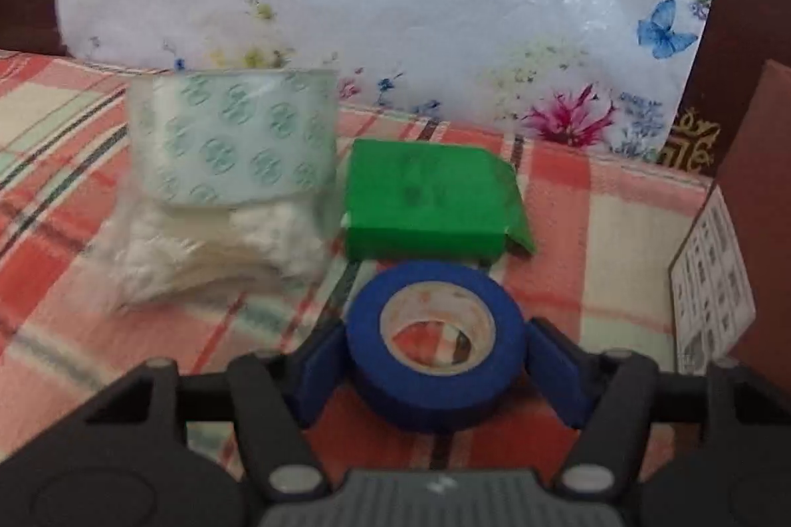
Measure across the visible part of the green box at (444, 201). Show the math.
Real size ≈ 7.2 cm
Opposite edges: (344, 198), (523, 205)
Size in pixels = sqrt((523 - 344)^2 + (205 - 198)^2) = 179 px
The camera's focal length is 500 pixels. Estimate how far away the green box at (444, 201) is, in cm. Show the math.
Depth = focal length * real size / size in pixels = 500 * 7.2 / 179 = 20.1 cm
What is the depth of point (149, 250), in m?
0.147
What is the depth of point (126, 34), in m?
0.305
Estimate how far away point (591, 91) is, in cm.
28.1
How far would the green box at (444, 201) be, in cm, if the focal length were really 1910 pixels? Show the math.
Depth = focal length * real size / size in pixels = 1910 * 7.2 / 179 = 76.8 cm
